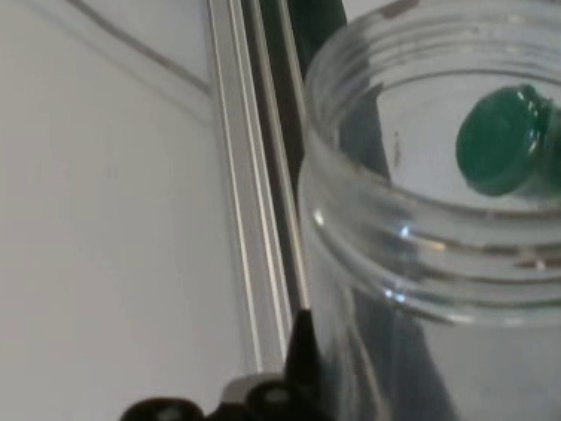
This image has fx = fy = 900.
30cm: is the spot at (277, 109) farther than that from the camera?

Yes

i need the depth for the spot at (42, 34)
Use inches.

Its depth is about 28.2in.

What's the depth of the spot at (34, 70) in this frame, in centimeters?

I'd say 69.0cm.

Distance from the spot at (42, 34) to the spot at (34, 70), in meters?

0.041m or so.

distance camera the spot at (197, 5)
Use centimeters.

Somewhere near 83.7cm.

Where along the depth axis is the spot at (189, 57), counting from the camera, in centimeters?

The depth is 78.7cm.

